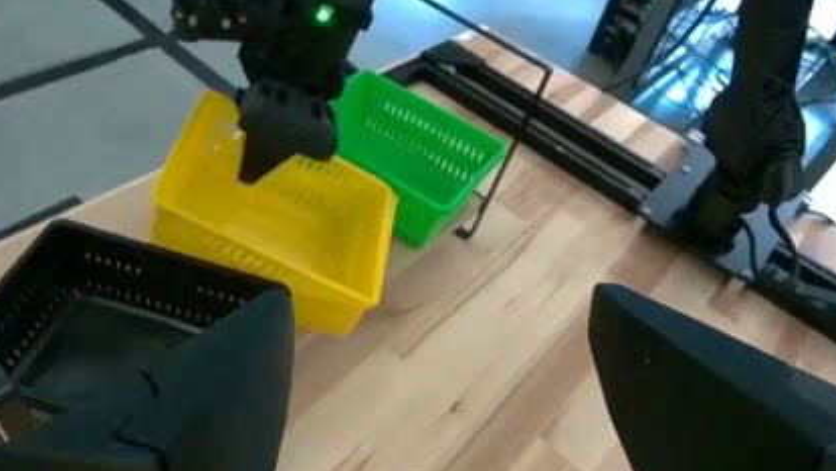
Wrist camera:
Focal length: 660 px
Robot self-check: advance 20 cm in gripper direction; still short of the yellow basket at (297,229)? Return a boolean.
true
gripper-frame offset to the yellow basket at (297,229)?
7.8 cm left, then 14.0 cm down, then 37.9 cm forward
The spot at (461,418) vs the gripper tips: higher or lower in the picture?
lower
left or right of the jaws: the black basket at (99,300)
left
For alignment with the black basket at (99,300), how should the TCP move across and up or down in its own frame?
19.9 cm left, then 15.4 cm down
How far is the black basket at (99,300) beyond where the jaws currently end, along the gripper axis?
28.9 cm
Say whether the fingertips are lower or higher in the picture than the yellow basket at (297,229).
lower
